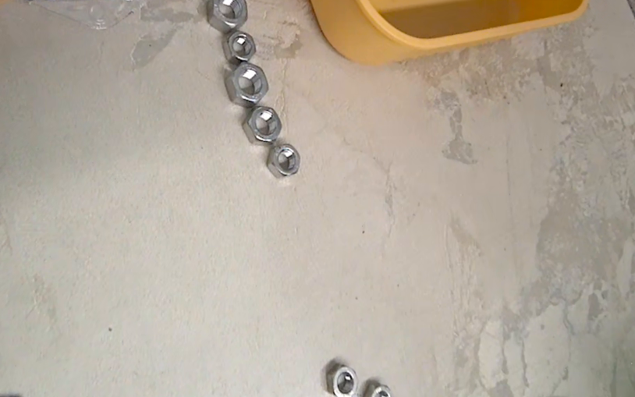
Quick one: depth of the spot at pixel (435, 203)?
38.8 centimeters
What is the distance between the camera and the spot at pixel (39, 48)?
26.8 centimeters
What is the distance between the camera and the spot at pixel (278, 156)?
32.4 centimeters
